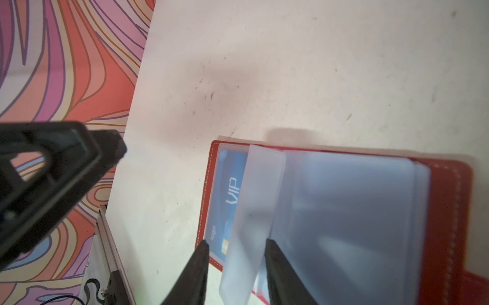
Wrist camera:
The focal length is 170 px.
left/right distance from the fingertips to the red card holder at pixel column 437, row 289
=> Should be 8.4 cm right.
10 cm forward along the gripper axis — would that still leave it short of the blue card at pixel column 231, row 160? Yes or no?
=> No
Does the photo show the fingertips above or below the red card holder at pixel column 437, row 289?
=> In the photo, the fingertips are above the red card holder at pixel column 437, row 289.
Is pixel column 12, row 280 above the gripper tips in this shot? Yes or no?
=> No.
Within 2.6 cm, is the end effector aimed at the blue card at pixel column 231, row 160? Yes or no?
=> Yes
